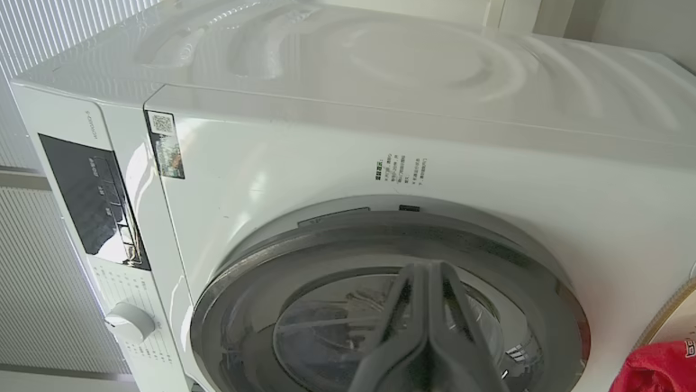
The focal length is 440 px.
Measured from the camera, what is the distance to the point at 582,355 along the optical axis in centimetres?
48.1

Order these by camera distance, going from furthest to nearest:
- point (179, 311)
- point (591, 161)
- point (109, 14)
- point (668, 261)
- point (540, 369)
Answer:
point (109, 14), point (179, 311), point (540, 369), point (668, 261), point (591, 161)

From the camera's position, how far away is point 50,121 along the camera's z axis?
47.3cm

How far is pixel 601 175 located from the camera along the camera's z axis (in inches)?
16.03

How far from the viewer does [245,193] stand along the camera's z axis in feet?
1.540

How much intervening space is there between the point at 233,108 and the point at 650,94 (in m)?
0.524

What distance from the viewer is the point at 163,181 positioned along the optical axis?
0.478 m

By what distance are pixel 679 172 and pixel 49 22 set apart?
1648 mm

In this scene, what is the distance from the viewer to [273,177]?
45.6 cm

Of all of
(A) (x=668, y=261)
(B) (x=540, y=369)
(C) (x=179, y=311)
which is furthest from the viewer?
(C) (x=179, y=311)

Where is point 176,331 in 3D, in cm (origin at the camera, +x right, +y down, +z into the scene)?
(-22.9, 18.2, 61.3)

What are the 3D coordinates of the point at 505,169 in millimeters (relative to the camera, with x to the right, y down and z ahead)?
(152, -26, 419)

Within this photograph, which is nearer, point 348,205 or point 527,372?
point 348,205

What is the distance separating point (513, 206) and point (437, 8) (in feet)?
3.446

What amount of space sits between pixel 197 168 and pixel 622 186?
422 mm

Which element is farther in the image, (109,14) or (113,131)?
(109,14)

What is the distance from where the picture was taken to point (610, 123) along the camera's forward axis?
0.457 meters

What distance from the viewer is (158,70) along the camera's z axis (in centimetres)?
50.5

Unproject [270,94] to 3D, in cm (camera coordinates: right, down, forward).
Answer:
(-7.6, -10.1, 47.3)

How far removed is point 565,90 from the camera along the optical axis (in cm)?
54.2

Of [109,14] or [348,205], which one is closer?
[348,205]

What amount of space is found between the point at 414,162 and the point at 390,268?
12.3 cm

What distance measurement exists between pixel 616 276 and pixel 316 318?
36.7 centimetres
